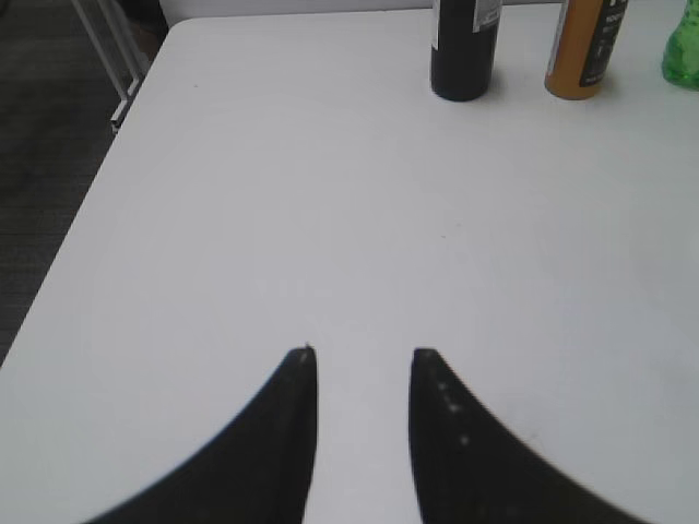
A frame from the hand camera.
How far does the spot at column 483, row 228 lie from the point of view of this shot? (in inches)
16.5 in
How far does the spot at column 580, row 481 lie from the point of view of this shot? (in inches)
11.7 in
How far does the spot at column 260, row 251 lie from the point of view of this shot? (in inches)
16.5 in
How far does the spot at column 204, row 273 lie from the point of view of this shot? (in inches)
16.1 in
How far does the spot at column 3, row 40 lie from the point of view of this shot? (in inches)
83.3 in
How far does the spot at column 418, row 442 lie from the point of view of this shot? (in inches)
4.2 in
